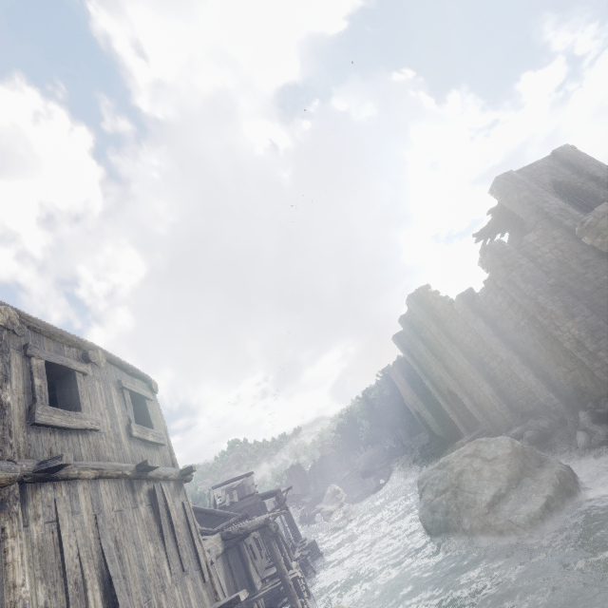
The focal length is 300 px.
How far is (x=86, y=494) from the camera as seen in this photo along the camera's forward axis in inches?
180

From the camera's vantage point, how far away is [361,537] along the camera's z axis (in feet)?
87.2

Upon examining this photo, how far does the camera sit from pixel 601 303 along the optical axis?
48.6 feet

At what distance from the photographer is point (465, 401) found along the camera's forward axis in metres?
27.0

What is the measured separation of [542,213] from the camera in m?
17.9

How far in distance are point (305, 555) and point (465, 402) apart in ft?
58.3

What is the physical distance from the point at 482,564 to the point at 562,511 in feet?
13.0

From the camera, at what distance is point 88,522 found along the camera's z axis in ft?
14.3

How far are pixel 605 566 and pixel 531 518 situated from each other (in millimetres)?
2516

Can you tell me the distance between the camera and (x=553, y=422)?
709 inches

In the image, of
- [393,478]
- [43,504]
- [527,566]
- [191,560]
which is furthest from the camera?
[393,478]

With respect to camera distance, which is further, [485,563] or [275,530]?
[275,530]

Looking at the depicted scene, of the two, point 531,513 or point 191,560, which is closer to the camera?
point 191,560

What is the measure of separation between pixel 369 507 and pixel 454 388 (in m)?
19.4

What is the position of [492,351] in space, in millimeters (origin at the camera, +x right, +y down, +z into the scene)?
(13065, 3258, 21062)

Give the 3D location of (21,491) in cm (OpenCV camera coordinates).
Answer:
(-344, 228, 370)

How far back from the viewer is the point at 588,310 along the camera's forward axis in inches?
569

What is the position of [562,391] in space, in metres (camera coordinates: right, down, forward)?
(14.53, 4.93, 17.06)

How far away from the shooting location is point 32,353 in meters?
5.06

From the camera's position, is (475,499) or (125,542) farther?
(475,499)

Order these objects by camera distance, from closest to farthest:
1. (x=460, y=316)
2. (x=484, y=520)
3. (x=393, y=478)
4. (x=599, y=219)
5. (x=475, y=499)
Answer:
(x=599, y=219), (x=484, y=520), (x=475, y=499), (x=460, y=316), (x=393, y=478)

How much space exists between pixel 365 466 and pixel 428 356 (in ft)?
131

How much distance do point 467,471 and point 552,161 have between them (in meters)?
20.2
